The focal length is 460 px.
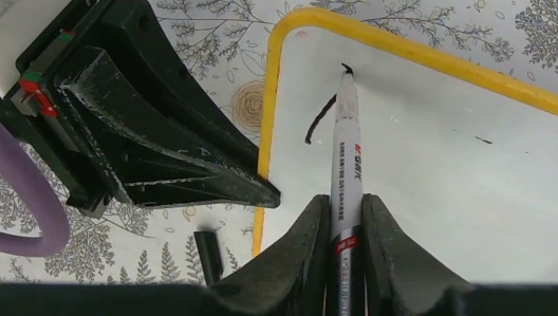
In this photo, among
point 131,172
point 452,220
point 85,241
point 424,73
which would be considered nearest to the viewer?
point 424,73

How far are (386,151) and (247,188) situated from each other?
83 millimetres

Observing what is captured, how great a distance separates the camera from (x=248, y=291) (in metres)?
0.07

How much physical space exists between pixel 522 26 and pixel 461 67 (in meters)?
0.21

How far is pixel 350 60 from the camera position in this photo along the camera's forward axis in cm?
17.6

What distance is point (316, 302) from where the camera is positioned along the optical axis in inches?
3.53

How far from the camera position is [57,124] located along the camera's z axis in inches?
8.14

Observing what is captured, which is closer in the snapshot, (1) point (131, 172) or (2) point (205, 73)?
(1) point (131, 172)

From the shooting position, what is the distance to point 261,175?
9.83 inches

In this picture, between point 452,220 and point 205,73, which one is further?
point 205,73

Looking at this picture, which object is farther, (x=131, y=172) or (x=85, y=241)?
(x=85, y=241)

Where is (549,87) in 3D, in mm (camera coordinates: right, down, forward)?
(200, -53, 312)

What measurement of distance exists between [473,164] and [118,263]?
28.3 centimetres

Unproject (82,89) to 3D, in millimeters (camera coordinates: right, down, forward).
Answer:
(-75, -27, 189)

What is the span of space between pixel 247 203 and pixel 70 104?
103mm

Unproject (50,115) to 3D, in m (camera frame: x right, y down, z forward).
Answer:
(-0.092, -0.017, 0.202)

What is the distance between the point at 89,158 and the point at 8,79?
0.167 ft

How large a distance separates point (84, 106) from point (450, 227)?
173 mm

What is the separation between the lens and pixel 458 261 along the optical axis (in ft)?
0.77

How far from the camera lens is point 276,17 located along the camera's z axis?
34.8cm

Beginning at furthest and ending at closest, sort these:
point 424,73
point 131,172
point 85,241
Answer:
point 85,241, point 131,172, point 424,73

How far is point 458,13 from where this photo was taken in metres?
0.32

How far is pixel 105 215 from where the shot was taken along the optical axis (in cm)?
36.9
